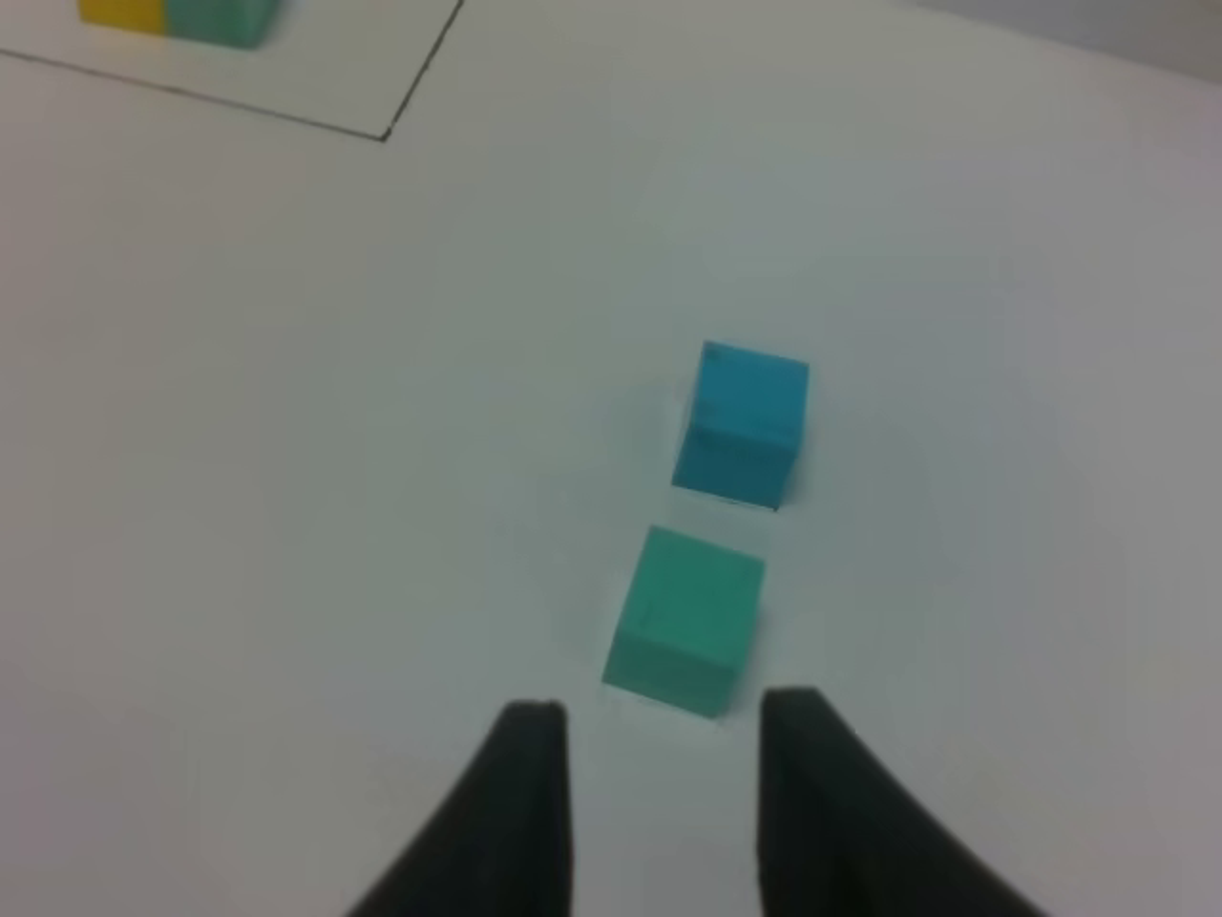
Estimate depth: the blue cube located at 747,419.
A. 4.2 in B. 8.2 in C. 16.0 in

C

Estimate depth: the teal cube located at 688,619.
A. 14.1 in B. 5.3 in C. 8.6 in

A

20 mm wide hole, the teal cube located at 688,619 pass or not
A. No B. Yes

A

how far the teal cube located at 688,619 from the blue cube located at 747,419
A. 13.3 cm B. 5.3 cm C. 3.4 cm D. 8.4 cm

D

